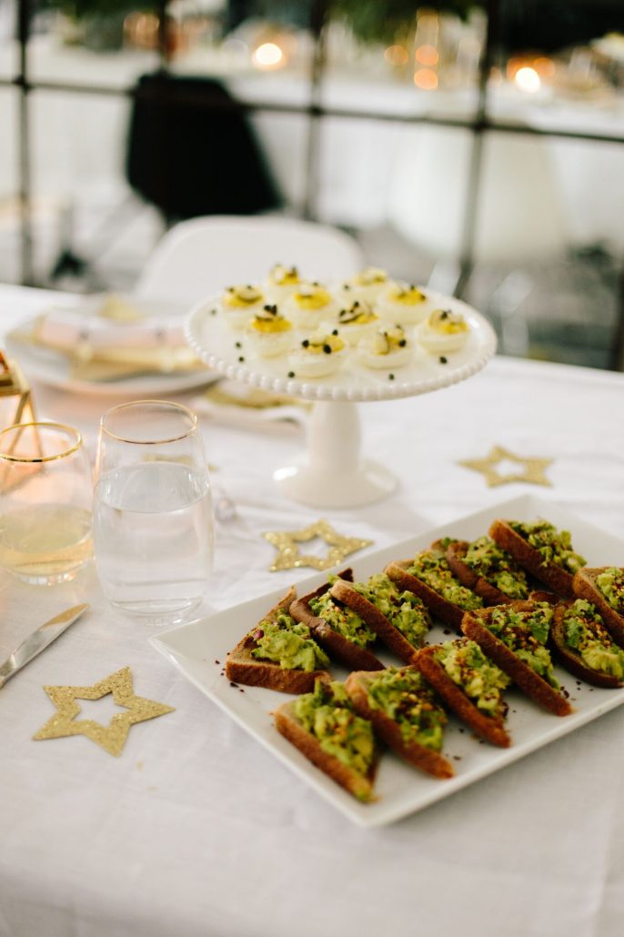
the avocado toast slice at pixel 333,737 depth from viewpoint: 77.9 centimetres
the clear drinking glass at pixel 152,510 depth value: 87.7 centimetres
camera range to the toasted bread slice at pixel 325,757: 77.5 centimetres
the gold glitter star confetti at pixel 93,727 depth (from camera): 83.2 centimetres
closest to lens, the surface at 110,454 or the surface at 273,502: the surface at 110,454
which farther the white cake stand vs the surface at 115,512: the white cake stand
